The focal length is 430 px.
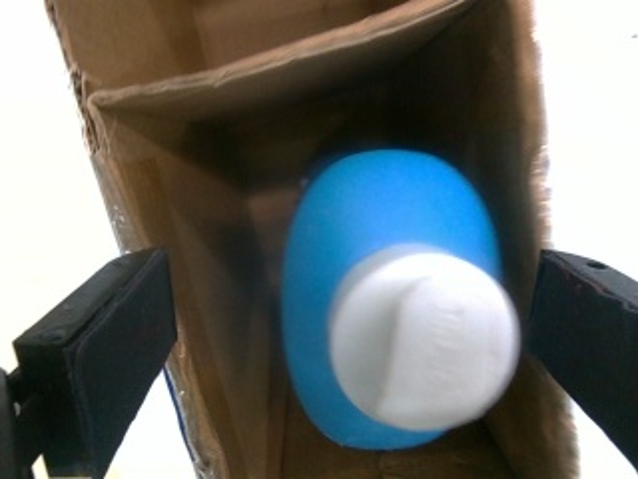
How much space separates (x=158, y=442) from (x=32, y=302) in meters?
0.132

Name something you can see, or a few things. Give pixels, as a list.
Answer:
- white cap (423, 338)

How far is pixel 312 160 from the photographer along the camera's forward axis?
259 mm

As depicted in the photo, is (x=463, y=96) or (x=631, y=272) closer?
(x=463, y=96)

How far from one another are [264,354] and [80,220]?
0.162m

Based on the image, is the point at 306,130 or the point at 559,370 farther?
the point at 306,130

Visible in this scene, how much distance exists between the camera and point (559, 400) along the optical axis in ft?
0.315

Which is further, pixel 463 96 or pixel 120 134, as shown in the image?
pixel 463 96

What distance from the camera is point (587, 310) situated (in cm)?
7.7

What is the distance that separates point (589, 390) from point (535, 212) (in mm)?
43

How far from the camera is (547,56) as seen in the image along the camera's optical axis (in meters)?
0.252

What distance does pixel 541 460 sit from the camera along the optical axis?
0.126 metres

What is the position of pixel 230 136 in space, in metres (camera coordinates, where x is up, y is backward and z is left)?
(0.059, -0.249, 0.052)

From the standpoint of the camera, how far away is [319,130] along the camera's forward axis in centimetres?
25.6

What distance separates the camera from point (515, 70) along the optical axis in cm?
9.9

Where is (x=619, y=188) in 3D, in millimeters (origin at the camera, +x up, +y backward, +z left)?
(31, -267, -182)

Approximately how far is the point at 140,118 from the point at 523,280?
4.31 inches

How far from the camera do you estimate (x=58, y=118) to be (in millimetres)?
262
